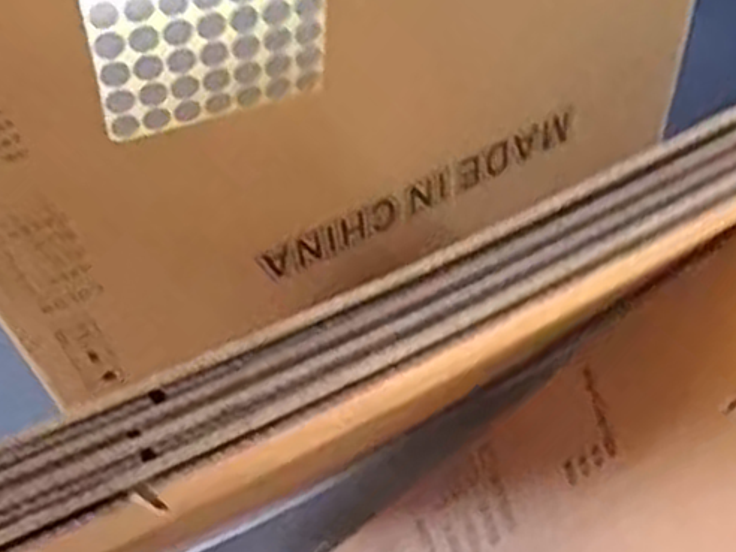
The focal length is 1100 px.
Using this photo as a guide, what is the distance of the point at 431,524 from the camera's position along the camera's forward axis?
0.92m

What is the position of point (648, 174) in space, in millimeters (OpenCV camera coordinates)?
(135, -49, 536)

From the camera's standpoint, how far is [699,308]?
71.0 centimetres

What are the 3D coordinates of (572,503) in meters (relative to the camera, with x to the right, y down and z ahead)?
(0.146, 0.164, 0.790)

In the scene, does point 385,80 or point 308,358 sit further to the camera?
point 385,80

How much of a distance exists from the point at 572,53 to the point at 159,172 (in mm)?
411

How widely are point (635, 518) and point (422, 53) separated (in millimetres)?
459

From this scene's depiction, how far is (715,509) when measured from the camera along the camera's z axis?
2.214ft

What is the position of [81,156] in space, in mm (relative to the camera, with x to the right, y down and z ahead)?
(-225, -93, 865)

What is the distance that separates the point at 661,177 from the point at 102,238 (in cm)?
56.3

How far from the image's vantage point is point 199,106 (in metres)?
0.70

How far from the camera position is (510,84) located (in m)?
1.06

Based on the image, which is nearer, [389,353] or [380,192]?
[389,353]

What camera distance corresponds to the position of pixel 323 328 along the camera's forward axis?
0.50 meters

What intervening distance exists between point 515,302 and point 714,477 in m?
0.25

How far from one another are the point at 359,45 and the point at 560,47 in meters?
0.21

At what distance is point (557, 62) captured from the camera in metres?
1.06

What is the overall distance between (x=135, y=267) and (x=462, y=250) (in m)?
0.55

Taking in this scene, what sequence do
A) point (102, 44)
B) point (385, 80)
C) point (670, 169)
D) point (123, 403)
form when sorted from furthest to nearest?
1. point (385, 80)
2. point (102, 44)
3. point (670, 169)
4. point (123, 403)

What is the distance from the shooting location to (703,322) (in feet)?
2.31

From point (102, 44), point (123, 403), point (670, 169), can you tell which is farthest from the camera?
point (102, 44)

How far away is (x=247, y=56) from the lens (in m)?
0.69
